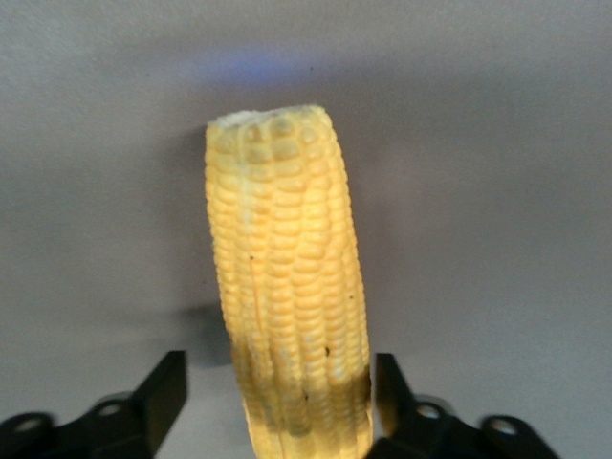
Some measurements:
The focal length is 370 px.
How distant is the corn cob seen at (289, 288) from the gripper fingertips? 7.4 cm
